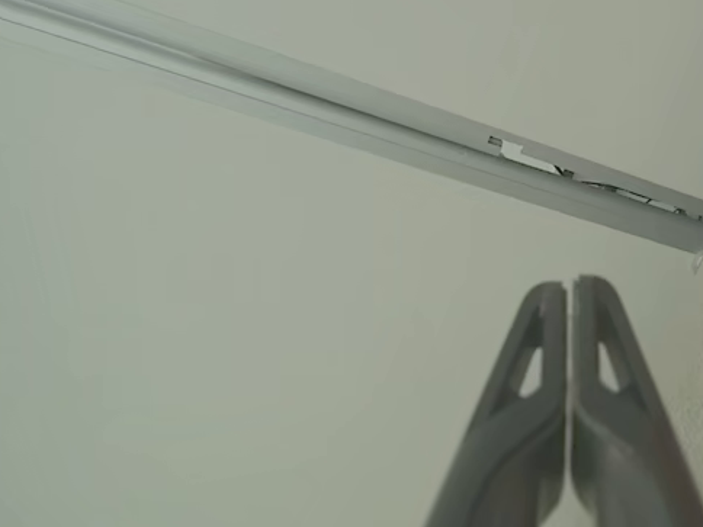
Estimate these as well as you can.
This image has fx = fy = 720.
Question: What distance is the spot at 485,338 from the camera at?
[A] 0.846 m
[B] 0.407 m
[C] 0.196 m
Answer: A

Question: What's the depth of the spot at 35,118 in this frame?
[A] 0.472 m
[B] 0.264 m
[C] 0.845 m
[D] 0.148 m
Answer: C

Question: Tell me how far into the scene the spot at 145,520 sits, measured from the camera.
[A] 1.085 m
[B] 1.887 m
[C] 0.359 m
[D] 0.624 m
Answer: A

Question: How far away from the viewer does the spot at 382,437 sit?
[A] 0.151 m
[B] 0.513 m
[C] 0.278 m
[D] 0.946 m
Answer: D

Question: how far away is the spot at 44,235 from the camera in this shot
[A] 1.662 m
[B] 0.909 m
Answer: B

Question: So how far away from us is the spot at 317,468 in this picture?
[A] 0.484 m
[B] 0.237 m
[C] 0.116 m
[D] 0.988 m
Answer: D

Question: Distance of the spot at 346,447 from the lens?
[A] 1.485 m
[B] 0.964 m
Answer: B

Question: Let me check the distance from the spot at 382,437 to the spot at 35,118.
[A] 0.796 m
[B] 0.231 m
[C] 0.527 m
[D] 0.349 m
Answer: C

